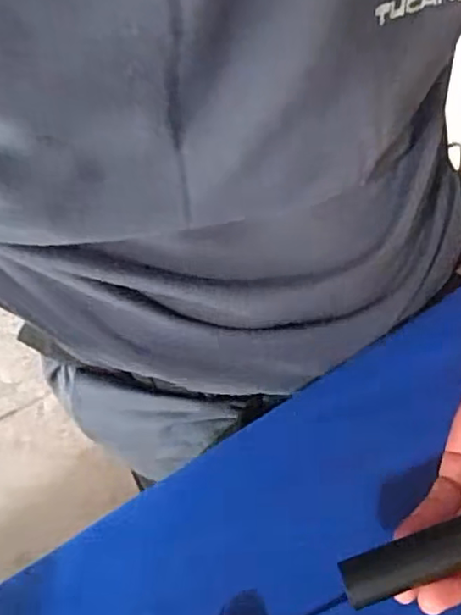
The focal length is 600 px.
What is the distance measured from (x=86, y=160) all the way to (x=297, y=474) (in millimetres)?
211

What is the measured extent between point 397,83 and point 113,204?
13.2cm

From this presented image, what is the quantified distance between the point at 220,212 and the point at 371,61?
88mm

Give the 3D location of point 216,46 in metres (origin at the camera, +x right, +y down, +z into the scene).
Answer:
(-0.001, -0.084, 0.232)

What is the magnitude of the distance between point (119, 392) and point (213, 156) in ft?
0.729

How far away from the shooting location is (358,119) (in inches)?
11.03

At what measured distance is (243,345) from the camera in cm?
37.5

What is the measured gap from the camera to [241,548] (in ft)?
1.119

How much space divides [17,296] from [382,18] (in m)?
0.240

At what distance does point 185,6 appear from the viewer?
0.220 m

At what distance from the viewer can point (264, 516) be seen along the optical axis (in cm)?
35.2

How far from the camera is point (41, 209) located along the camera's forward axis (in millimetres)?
272

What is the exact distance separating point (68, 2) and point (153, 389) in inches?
10.52

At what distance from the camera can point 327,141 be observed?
0.279 metres

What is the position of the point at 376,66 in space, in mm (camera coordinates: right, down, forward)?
(63, -95, 266)

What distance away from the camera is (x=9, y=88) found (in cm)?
22.3

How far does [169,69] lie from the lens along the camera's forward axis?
0.763 feet

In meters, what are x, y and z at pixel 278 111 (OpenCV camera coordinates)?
(0.022, -0.073, 0.258)
